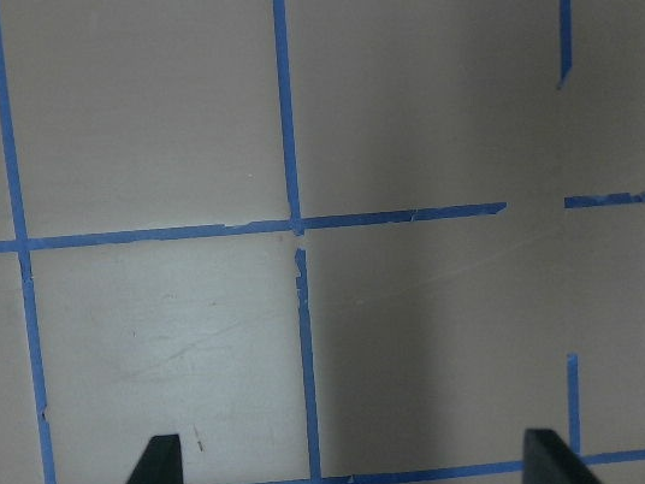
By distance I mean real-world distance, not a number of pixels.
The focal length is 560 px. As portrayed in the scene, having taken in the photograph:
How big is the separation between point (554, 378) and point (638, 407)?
85 millimetres

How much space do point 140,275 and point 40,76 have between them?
189mm

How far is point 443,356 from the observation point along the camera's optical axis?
0.51 metres

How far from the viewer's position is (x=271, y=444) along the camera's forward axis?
508mm

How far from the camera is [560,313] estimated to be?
508mm

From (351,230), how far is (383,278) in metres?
0.05

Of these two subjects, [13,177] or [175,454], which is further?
[13,177]

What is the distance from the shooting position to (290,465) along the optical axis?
0.51 metres

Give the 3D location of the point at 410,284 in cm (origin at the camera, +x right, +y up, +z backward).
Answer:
(7.9, -3.8, -50.0)

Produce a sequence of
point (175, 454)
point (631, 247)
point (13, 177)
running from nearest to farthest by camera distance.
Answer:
point (175, 454), point (13, 177), point (631, 247)

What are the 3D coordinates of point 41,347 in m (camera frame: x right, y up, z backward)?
(-0.250, -0.094, -0.490)

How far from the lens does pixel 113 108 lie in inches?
18.59

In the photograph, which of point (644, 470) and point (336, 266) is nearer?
point (336, 266)

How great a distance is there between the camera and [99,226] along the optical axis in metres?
0.48

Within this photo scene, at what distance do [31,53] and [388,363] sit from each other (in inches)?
16.11

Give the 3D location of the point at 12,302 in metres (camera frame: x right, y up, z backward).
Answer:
(-0.274, -0.054, -0.485)

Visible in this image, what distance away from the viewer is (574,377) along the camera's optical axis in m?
0.52

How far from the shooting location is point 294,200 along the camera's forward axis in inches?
19.18

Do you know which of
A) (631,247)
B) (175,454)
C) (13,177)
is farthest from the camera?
(631,247)

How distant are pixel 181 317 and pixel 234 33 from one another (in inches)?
9.87

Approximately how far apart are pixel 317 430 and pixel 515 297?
0.22 meters

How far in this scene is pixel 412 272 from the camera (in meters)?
0.50
